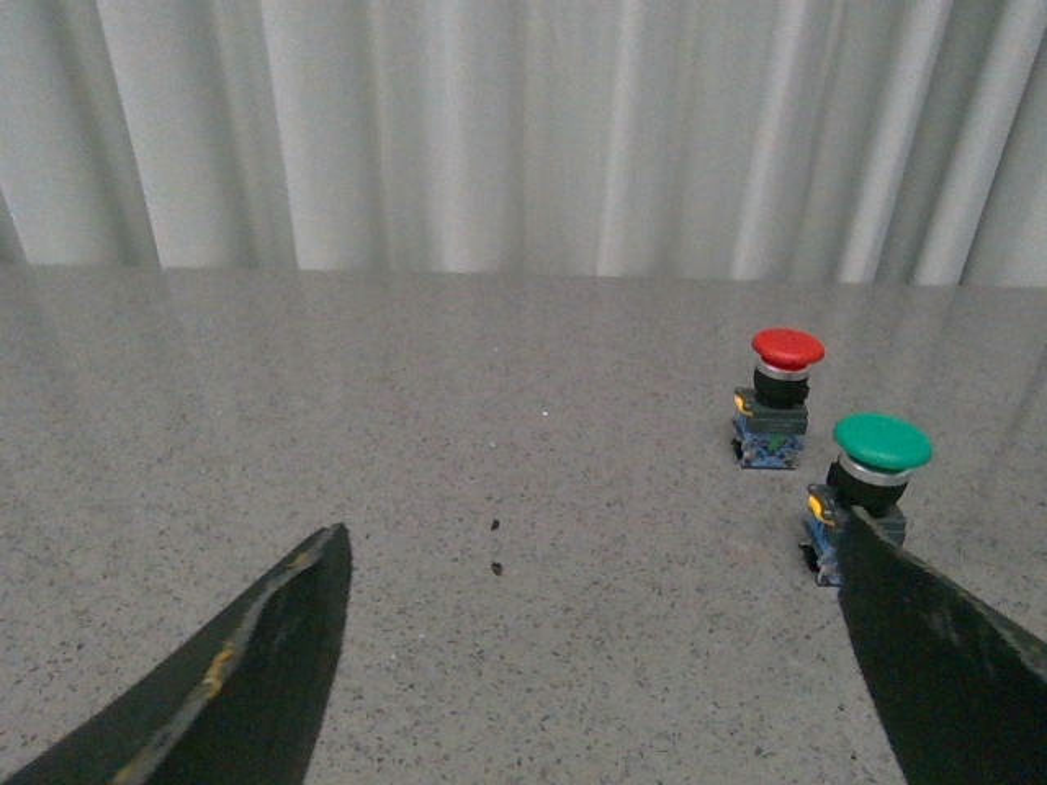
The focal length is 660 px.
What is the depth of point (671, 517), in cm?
34.6
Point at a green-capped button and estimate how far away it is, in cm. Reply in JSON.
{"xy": [885, 442], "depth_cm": 27.3}
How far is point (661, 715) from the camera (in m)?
0.245
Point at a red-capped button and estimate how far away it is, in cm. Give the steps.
Pixel: (790, 350)
Endpoints: (751, 343), (824, 355)
Apparent size = √((824 - 751)² + (355 - 343)²) = 74 px
Physical size ≈ 3.8 cm
Depth = focal length · physical size / apparent size = 660 · 3.8 / 74 = 33.9 cm
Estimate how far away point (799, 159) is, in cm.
63.7
